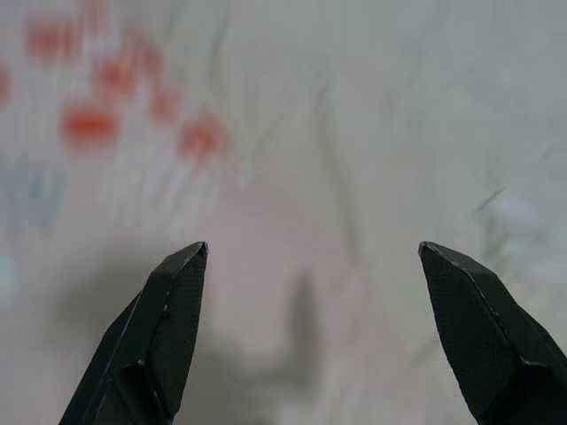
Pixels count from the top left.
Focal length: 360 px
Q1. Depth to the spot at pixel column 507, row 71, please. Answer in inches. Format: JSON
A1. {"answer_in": 16.2}

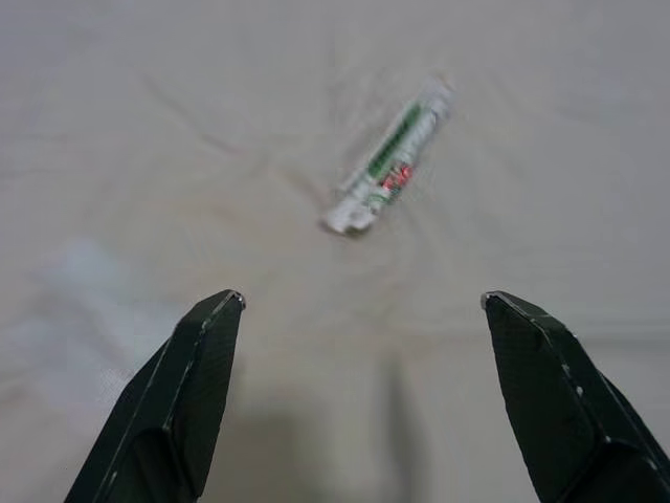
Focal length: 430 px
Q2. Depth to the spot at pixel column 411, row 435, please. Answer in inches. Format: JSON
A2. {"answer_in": 7.1}

